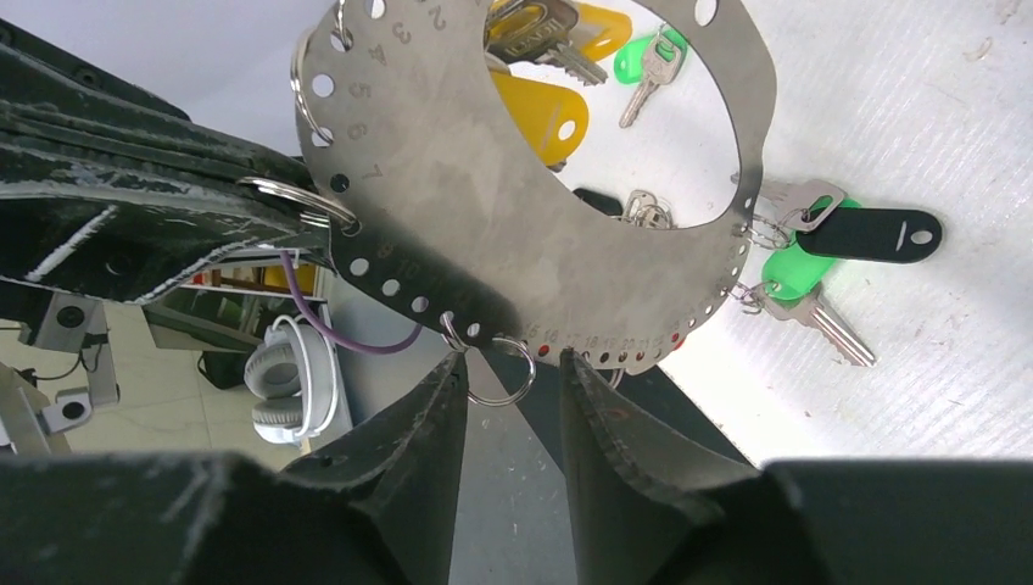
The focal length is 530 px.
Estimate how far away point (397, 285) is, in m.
0.139
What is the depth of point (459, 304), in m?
0.151
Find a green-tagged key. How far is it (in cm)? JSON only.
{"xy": [794, 271], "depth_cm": 23.1}
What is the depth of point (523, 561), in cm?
43.9
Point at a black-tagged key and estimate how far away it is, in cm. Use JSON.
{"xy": [894, 237], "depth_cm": 19.8}
